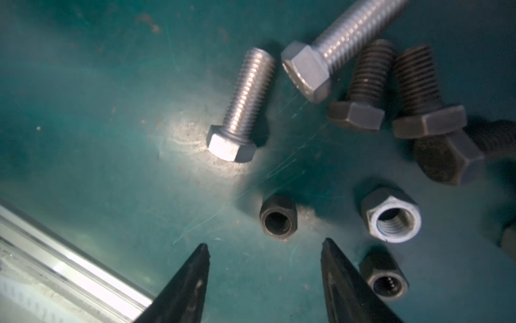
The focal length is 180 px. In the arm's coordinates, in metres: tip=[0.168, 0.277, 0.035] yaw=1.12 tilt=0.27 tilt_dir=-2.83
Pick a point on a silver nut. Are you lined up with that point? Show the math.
Silver nut: at (393, 216)
Where the gripper would land: (265, 227)
Offset right in the image ~ 0.071 m
Offset up in the image ~ 0.019 m
Image right, in the arm's axes = (cos(yaw), sin(yaw)) = (cos(1.12), sin(1.12)) = (0.436, 0.900)
Image up, in the arm's axes = (-sin(yaw), cos(yaw)) = (-0.900, 0.436)
Move = offset right * image right + offset up * image up = 0.071 * (0.436, 0.900) + 0.019 * (-0.900, 0.436) = (0.014, 0.072) m
Goal = tip + move = (0.168, 0.277) + (0.014, 0.072) = (0.182, 0.349) m
Length of the move = sqrt(0.014**2 + 0.072**2) = 0.073 m
Lined up (within 0.02 m)? 0.073 >= 0.02, so no
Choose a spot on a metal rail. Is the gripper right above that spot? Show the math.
Metal rail: at (55, 268)
Where the gripper would land: (265, 227)
Offset right in the image ~ -0.210 m
Offset up in the image ~ -0.075 m
Image right, in the arm's axes = (cos(yaw), sin(yaw)) = (cos(1.12), sin(1.12)) = (0.436, 0.900)
Image up, in the arm's axes = (-sin(yaw), cos(yaw)) = (-0.900, 0.436)
Move = offset right * image right + offset up * image up = -0.210 * (0.436, 0.900) + (-0.075) * (-0.900, 0.436) = (-0.024, -0.222) m
Goal = tip + move = (0.168, 0.277) + (-0.024, -0.222) = (0.144, 0.055) m
Length of the move = sqrt((-0.024)**2 + (-0.222)**2) = 0.223 m
Lined up (within 0.02 m)? 0.223 >= 0.02, so no
